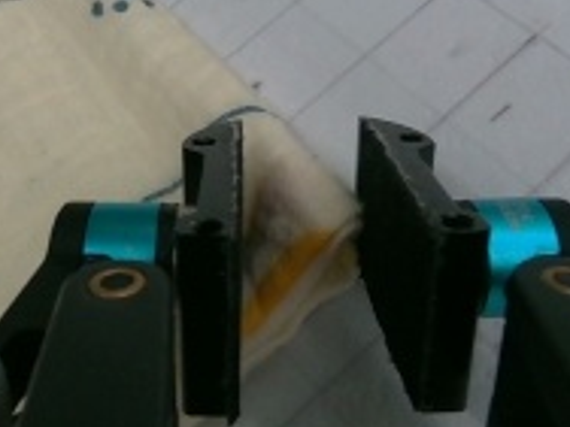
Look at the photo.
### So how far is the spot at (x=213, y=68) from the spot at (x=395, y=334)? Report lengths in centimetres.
Looks like 6.0cm.

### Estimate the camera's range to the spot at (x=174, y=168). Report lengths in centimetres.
The camera is 10.3cm from the spot at (x=174, y=168).

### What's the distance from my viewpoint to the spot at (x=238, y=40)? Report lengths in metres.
I'd say 0.130m.

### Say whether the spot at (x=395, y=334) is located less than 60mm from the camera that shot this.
No

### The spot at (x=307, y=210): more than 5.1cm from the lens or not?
Yes

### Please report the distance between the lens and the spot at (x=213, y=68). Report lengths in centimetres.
It's about 11.8cm away.

